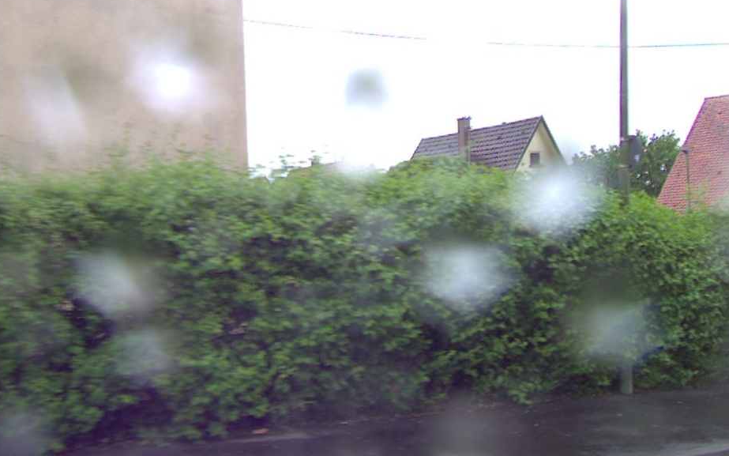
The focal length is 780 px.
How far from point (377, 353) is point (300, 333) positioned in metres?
1.11

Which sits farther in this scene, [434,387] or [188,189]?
[434,387]

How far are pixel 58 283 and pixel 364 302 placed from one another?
2.81m

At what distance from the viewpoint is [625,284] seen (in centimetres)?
928

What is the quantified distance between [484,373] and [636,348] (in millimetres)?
2346

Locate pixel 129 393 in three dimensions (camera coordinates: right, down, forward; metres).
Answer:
(-1.77, 1.20, 5.64)

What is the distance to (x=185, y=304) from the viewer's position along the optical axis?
594 cm

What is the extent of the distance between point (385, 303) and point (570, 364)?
2.93 m

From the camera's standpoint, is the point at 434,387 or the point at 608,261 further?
the point at 608,261

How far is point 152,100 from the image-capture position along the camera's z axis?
1046 centimetres

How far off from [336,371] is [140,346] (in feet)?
6.75

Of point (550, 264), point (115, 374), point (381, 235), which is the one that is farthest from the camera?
point (550, 264)

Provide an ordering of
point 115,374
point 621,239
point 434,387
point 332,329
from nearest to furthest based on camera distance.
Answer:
point 115,374, point 332,329, point 434,387, point 621,239

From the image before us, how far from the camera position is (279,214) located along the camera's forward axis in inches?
253

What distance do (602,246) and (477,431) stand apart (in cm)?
247

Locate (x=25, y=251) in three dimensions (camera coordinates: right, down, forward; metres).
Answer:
(-2.29, 0.14, 4.99)

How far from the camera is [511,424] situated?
8696 mm

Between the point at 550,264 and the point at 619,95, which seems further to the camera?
the point at 619,95

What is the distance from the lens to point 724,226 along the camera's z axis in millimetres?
10827

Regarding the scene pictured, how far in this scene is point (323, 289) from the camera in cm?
678

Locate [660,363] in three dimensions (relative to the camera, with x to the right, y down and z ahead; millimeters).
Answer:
(3680, 1667, 10504)

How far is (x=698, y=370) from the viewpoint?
1085 centimetres

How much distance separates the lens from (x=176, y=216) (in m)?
5.98
